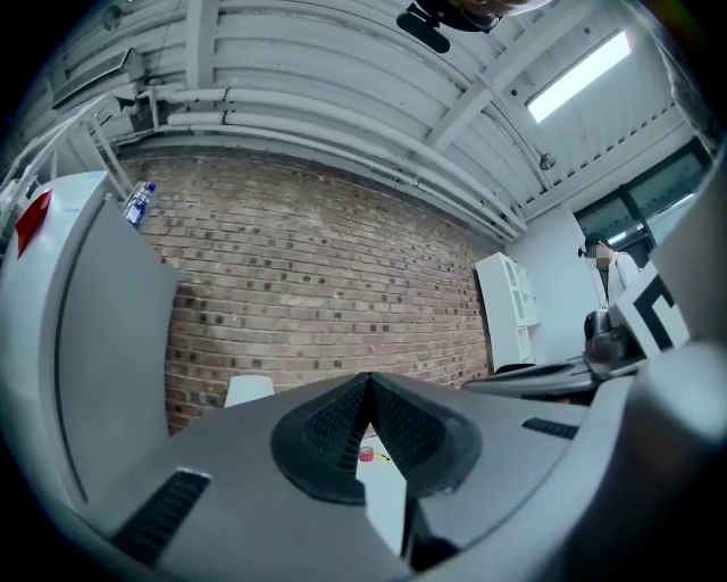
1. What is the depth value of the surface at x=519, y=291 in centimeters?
About 123.2cm from the camera.
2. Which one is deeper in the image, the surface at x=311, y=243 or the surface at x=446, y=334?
the surface at x=446, y=334
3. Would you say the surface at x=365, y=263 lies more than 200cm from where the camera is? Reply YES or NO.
NO
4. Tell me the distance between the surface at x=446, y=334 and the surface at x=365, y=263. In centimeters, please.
That's roughly 75.8cm.
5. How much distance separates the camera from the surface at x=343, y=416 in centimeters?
Roughly 7.8cm from the viewpoint.
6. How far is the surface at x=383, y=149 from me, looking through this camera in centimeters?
Around 103.6cm.
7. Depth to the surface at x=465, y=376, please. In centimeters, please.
Its depth is about 108.5cm.
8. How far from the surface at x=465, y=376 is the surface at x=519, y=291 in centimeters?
~90.9cm
